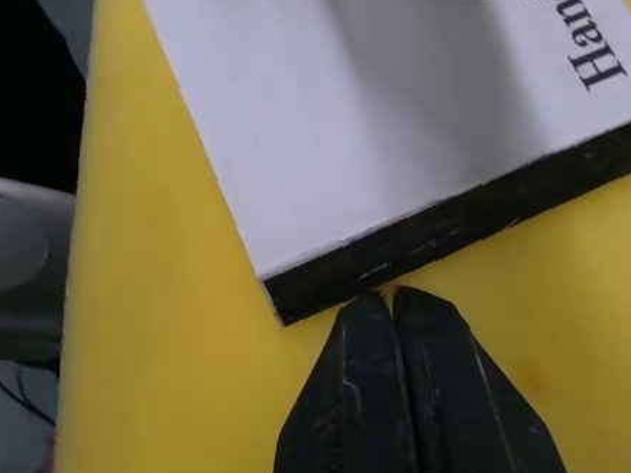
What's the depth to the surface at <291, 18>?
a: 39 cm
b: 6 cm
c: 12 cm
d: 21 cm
c
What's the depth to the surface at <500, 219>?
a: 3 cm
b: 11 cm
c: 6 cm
b
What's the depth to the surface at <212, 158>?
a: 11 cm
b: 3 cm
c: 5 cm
a
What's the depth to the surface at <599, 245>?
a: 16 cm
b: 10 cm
b
